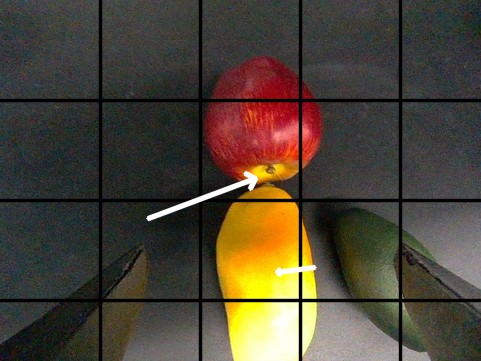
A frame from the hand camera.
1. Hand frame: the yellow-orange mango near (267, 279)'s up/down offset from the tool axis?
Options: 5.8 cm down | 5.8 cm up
5.8 cm down
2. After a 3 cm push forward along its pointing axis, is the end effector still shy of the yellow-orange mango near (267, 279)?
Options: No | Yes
Yes
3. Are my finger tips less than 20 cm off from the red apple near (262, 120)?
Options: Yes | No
Yes
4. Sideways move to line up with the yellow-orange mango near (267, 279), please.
0.6 cm to the right
